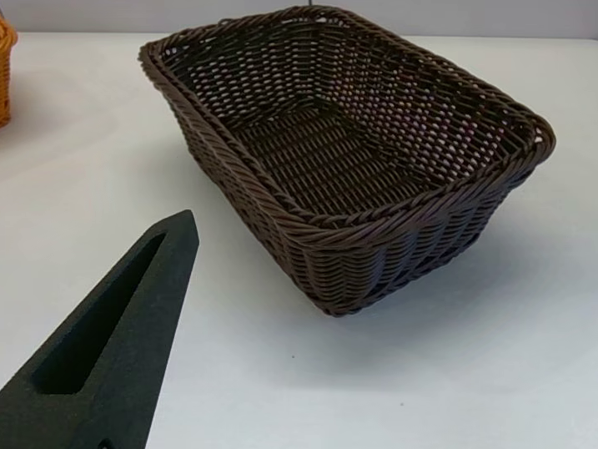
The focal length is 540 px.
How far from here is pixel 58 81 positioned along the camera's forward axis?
0.608 m

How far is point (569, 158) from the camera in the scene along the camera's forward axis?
44.5 centimetres

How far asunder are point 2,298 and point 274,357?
191 millimetres

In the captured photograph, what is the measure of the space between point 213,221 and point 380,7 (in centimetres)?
36.7

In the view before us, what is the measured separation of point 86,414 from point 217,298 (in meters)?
0.286

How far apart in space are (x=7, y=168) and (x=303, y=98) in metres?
0.265

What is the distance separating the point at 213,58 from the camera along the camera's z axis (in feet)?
1.559

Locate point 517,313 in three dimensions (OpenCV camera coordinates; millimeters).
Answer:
(138, 56, 326)

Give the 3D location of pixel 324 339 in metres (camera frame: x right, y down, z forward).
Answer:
(0.016, 0.070, 0.324)

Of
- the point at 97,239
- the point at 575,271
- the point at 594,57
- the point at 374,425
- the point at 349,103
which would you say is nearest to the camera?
the point at 374,425

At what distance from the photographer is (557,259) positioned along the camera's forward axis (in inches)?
14.06

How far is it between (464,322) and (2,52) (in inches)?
17.31

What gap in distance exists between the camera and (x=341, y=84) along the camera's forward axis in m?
0.500

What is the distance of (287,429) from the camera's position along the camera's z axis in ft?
0.927

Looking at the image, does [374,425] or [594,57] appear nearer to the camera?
[374,425]

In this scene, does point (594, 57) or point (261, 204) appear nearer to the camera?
point (261, 204)

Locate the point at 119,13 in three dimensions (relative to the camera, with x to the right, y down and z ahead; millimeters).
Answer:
(-213, -252, 680)

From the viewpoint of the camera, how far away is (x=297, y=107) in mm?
519

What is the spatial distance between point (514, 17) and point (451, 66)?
29.0 cm

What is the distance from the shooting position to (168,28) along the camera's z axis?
0.685m

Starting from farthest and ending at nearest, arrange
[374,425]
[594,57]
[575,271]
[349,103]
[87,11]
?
1. [87,11]
2. [594,57]
3. [349,103]
4. [575,271]
5. [374,425]

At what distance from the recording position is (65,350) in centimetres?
8.6

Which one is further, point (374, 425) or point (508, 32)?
point (508, 32)
